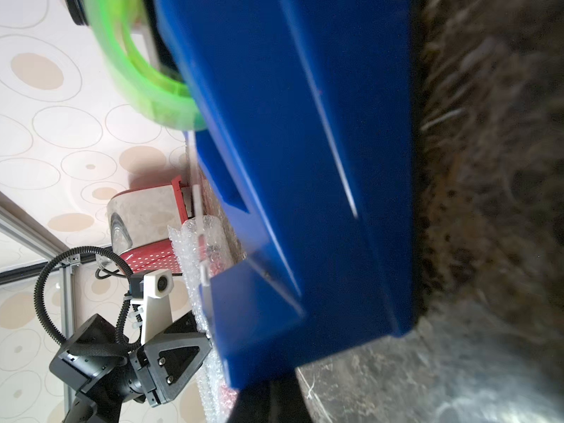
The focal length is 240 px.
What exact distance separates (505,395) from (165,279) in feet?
1.123

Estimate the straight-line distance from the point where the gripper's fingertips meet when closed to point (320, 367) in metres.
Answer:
0.087

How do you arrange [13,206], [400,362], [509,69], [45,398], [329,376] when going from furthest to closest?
[45,398], [13,206], [329,376], [400,362], [509,69]

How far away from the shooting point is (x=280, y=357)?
6.9 cm

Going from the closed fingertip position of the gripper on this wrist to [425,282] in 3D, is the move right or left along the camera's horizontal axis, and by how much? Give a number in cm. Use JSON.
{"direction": "right", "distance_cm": 5.3}

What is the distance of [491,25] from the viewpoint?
56mm

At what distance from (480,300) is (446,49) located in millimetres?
64

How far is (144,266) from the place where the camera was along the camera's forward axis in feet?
1.794

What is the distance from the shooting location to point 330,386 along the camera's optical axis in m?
0.154

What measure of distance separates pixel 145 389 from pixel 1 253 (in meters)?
0.760

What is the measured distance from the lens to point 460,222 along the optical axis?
0.230 feet

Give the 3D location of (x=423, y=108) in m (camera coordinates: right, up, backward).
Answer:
(0.041, 0.028, -0.072)

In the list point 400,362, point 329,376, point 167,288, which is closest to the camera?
point 400,362

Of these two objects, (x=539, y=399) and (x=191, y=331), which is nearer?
(x=539, y=399)

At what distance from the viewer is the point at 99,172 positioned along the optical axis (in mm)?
554

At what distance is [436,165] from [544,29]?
3.2 centimetres

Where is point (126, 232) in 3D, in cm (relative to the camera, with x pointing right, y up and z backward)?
(-34.6, -4.3, -50.6)

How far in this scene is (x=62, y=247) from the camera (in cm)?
74.2

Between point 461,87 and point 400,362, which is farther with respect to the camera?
point 400,362

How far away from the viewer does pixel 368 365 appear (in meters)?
0.118

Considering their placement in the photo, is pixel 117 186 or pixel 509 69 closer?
pixel 509 69

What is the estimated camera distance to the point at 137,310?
0.321 meters

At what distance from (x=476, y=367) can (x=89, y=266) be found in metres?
1.078

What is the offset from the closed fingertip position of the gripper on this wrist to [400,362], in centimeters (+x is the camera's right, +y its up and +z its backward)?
(5.3, -0.7, -0.5)

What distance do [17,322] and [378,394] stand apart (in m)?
1.085

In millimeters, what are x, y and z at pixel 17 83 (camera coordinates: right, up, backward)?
(-409, 185, -342)

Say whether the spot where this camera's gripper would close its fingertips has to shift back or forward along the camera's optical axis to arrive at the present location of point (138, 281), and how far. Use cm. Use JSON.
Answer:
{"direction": "forward", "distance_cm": 21.8}
